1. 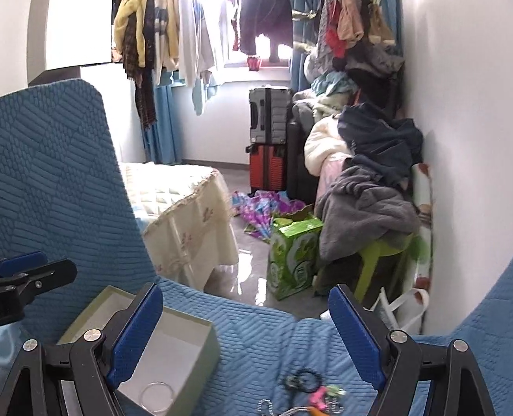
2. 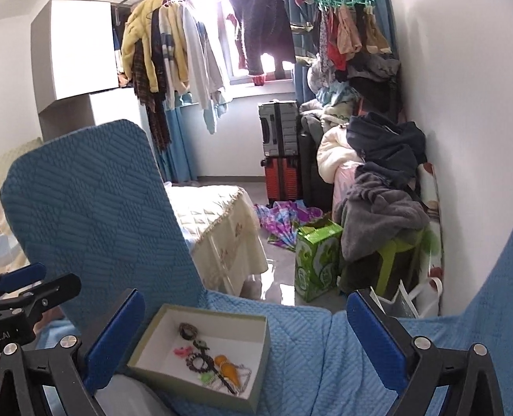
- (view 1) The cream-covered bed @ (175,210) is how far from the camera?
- Close to 26.7 inches.
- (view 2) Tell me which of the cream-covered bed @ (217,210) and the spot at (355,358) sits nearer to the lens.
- the spot at (355,358)
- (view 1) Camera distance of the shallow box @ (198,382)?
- The depth is 11.4 inches.
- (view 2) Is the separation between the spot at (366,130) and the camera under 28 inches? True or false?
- false
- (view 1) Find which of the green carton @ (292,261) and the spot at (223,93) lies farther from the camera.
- That would be the spot at (223,93).
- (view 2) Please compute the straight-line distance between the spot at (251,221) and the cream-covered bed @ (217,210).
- That's roughly 8.2 inches.
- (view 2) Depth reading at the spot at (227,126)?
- About 94.2 inches.
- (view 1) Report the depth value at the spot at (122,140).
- It's roughly 84.6 inches from the lens.
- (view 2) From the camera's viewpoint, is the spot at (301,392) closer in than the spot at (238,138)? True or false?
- true
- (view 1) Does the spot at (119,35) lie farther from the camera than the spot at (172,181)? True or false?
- true
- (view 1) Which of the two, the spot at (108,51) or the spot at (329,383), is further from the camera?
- The spot at (108,51) is further away.
